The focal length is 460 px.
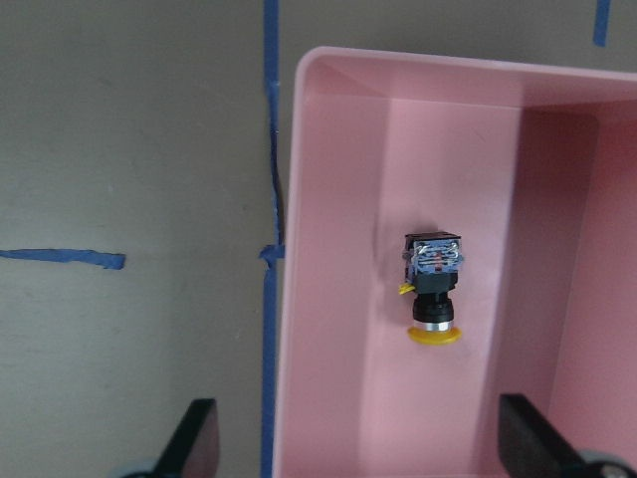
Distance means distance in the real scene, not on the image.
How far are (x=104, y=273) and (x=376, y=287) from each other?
0.20 m

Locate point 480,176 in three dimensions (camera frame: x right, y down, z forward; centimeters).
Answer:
(11.7, -4.6, 33.7)

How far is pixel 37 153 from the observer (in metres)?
0.31

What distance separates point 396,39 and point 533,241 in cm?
18.0

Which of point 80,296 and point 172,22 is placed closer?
point 172,22

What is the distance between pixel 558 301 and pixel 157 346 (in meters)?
0.31

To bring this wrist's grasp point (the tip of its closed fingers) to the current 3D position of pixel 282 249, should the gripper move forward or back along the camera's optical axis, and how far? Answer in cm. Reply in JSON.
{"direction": "forward", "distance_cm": 17.3}

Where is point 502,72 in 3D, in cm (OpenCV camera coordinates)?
(9.2, -8.5, 23.2)

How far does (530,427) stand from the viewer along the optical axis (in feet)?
0.41

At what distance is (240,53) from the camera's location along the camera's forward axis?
12.10 inches

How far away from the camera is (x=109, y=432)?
13.86 inches

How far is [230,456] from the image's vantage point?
363 mm

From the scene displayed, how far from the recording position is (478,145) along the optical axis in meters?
0.33

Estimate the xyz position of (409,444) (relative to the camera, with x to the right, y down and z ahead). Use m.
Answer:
(0.073, 0.165, 0.374)

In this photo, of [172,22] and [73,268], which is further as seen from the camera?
[73,268]

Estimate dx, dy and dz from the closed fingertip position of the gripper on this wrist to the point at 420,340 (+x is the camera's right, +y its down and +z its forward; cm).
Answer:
(5.8, 1.2, 16.2)

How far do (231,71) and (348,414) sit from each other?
0.27 metres

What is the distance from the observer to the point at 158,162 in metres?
0.32

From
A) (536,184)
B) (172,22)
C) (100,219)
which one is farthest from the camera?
(536,184)

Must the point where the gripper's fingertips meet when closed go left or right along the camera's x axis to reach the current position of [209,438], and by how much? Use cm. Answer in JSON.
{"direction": "left", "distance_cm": 4.5}

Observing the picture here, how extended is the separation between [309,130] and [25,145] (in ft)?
0.62

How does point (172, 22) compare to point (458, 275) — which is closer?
point (172, 22)

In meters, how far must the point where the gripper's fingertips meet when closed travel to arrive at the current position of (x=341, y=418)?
0.22

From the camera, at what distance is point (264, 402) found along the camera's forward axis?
35.5 centimetres

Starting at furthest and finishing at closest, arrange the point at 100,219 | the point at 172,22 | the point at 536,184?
1. the point at 536,184
2. the point at 100,219
3. the point at 172,22

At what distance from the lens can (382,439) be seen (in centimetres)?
36.9

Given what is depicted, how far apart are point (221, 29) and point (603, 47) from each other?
269 mm
